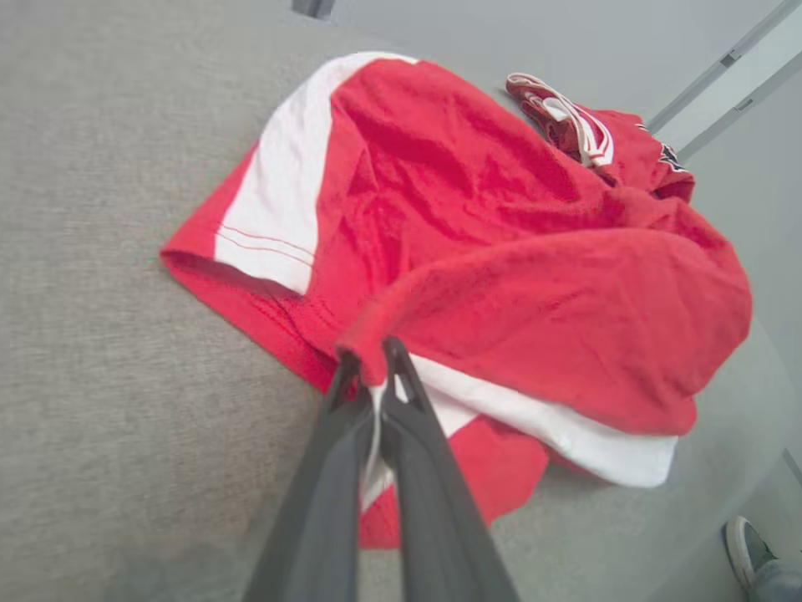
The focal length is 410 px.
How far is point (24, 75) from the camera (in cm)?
17.3
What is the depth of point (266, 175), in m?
0.173
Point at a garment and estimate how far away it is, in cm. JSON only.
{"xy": [401, 220], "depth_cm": 21.5}
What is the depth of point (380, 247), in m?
0.208
